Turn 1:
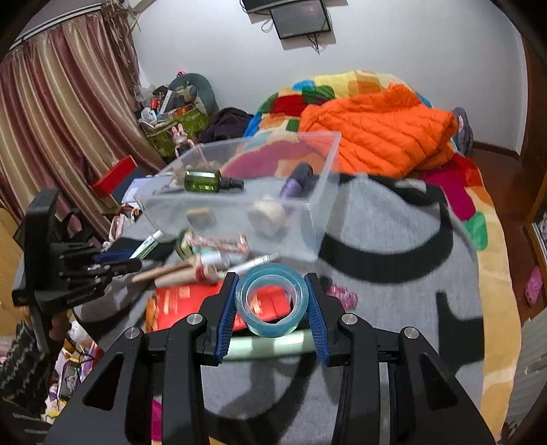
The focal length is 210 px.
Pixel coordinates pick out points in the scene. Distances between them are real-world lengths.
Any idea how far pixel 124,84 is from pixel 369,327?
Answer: 244.5 centimetres
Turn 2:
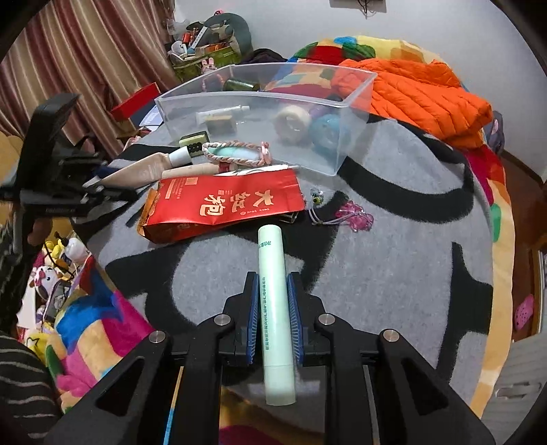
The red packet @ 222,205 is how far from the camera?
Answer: 15.9 centimetres
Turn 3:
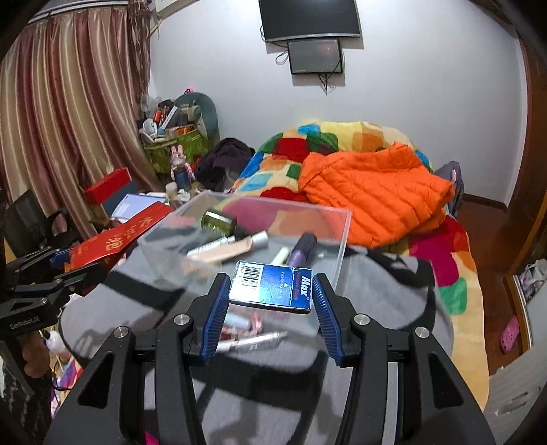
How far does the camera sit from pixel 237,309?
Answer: 22.7 centimetres
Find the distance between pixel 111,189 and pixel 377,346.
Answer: 126.6 centimetres
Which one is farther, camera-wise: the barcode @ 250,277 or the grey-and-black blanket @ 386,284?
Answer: the grey-and-black blanket
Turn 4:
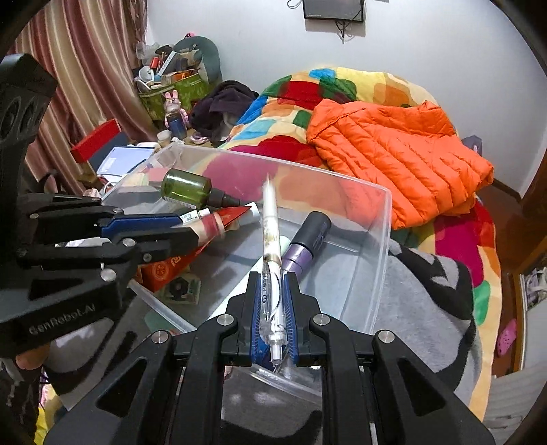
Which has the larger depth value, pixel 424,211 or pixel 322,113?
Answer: pixel 322,113
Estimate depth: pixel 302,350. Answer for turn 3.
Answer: 19.2 centimetres
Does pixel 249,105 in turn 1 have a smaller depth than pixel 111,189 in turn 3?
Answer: no
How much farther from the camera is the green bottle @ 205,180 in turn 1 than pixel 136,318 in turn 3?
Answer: 8.9 centimetres
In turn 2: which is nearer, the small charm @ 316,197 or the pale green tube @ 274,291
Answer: the pale green tube
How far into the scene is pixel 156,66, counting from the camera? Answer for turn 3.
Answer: 152.5 centimetres
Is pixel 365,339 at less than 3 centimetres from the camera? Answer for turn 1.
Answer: no
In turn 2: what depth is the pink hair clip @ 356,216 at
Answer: 14.9 centimetres
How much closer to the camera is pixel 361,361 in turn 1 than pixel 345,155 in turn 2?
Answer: 13.6 centimetres
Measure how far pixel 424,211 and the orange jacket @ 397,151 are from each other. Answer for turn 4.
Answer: 13.5 centimetres
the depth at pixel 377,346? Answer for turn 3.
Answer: 5.9 centimetres
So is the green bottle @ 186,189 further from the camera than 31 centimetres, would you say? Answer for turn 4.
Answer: no
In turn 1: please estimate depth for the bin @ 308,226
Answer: 17.0 centimetres
